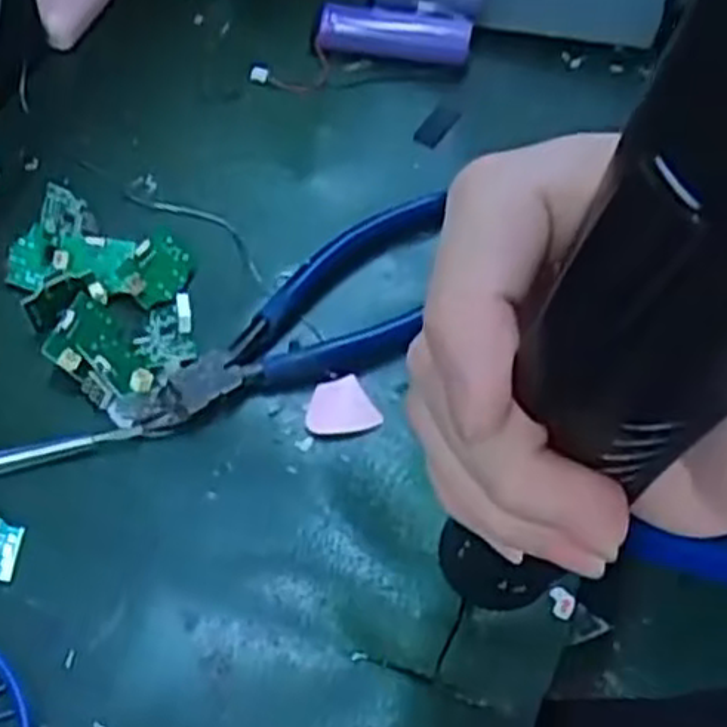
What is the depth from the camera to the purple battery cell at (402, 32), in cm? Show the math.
Edges: (316, 26), (471, 44)
Actual size parallel to the image plane ≈ 6.9 cm
Size in pixels = √((471 − 316)² + (44 − 26)²) = 156 px
Focal length ≈ 960 px
Distance = focal length × actual size ÷ size in pixels = 960 × 6.9 ÷ 156 = 42.5 cm
